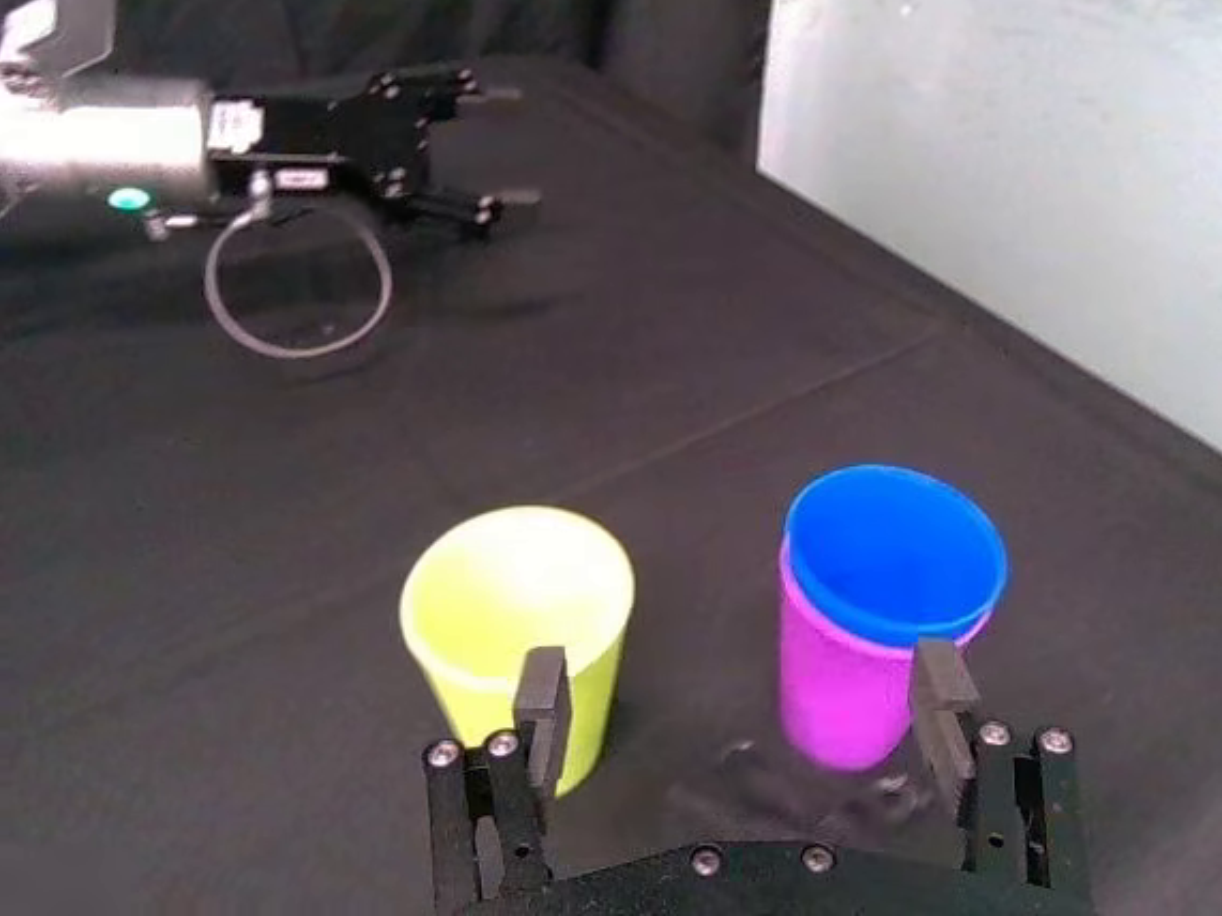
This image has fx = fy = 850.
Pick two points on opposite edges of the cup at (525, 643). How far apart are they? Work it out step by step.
Actual size ≈ 6.0 cm
Edge pixels: (401, 617), (616, 663)
Size in pixels = sqrt((616 - 401)^2 + (663 - 617)^2) = 220 px
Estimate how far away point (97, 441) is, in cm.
39.0
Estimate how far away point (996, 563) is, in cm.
24.7
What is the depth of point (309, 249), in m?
0.536
